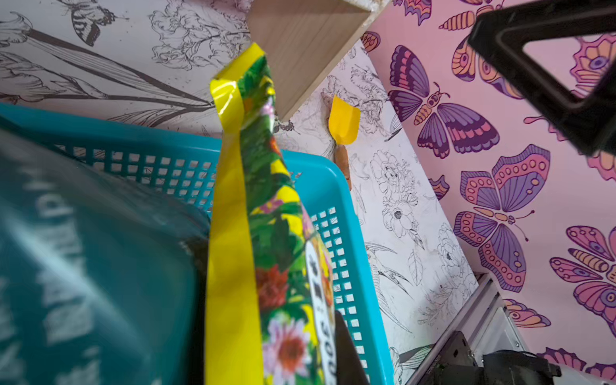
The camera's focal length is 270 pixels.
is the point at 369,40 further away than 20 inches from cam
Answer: yes
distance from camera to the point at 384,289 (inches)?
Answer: approximately 16.6 inches
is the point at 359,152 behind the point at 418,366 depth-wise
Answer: yes
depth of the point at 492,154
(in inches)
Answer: approximately 22.0 inches
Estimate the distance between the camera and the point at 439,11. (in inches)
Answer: approximately 22.7 inches
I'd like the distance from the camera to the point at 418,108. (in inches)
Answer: approximately 25.8 inches
